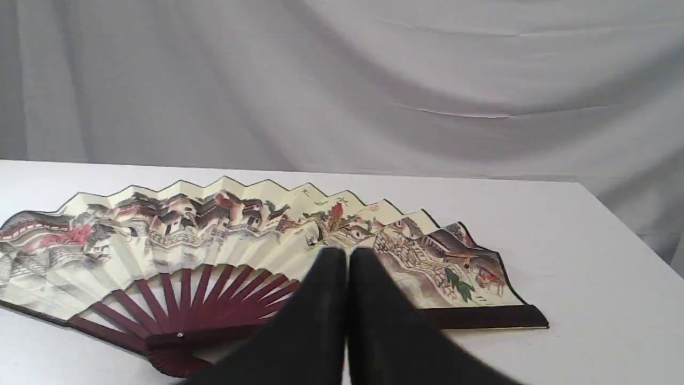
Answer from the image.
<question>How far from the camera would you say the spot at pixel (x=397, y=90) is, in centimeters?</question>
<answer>Approx. 134.5 cm</answer>
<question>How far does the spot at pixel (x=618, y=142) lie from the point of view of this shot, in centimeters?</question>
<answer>Approx. 135.4 cm</answer>
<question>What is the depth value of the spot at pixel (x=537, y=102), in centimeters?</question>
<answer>Approx. 133.7 cm</answer>
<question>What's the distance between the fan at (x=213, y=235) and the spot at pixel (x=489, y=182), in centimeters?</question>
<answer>Approx. 38.7 cm</answer>
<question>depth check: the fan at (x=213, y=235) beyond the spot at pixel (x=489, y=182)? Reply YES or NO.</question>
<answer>NO</answer>
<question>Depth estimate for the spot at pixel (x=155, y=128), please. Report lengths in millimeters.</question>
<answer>Approx. 1424 mm</answer>
